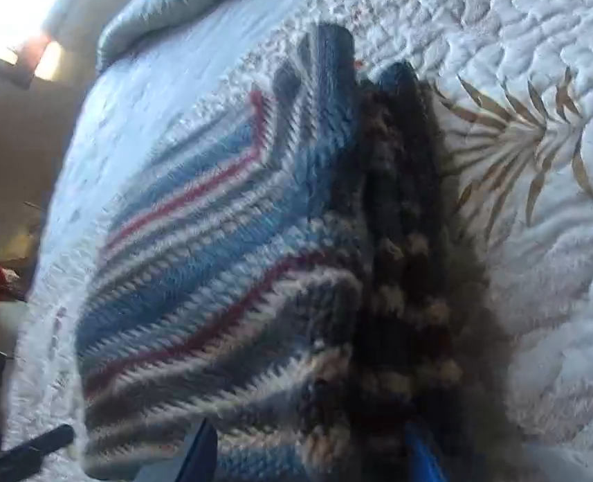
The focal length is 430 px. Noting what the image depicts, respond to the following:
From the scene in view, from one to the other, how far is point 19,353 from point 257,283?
1.013m

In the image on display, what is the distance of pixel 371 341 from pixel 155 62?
3.424 feet

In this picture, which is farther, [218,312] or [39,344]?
[39,344]

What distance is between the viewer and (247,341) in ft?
0.504

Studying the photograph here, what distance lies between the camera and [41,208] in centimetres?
269.3

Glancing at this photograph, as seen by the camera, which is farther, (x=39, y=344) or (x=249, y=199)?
(x=39, y=344)

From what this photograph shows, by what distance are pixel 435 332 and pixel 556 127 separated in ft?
0.356

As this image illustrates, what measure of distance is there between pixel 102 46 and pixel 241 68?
3.685 ft

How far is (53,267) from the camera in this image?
2.942 ft

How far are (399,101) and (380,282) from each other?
0.405 ft

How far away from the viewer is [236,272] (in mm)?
172

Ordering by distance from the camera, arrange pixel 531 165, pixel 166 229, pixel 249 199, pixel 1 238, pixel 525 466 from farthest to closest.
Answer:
pixel 1 238 > pixel 166 229 > pixel 249 199 > pixel 531 165 > pixel 525 466

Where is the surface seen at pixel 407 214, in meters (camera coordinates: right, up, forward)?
(0.045, 0.012, 0.169)

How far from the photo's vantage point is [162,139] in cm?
63.9

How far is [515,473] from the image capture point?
0.384 feet

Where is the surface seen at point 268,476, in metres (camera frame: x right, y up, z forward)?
(-0.010, -0.080, 0.130)

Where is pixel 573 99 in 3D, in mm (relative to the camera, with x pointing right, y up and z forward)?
(123, 71, 157)

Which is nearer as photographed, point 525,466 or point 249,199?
point 525,466

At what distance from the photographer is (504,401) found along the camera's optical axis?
0.133 meters

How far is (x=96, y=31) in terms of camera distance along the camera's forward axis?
178.9 centimetres

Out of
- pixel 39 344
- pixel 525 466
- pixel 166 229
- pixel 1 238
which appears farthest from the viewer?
pixel 1 238

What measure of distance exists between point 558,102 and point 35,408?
83.0 centimetres

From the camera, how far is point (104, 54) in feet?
4.312
